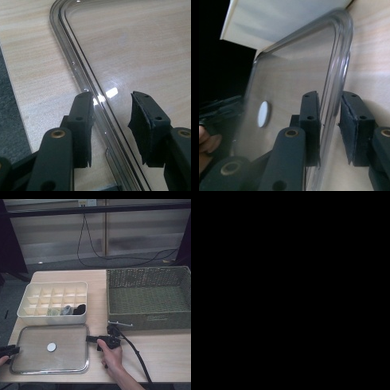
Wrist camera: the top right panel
Along the viewing direction, how far away is the lid at column 297, row 72 (millimetres)? The camera is 183 mm from the lid at column 297, row 72.
Report the point-to-point distance between the lid at column 297, row 72 and point column 230, row 110. Give it in millimetres. ~211 mm
Looking from the camera, how much further away is point column 230, row 110 than point column 331, row 62 (millimetres)? Estimated 225 mm.
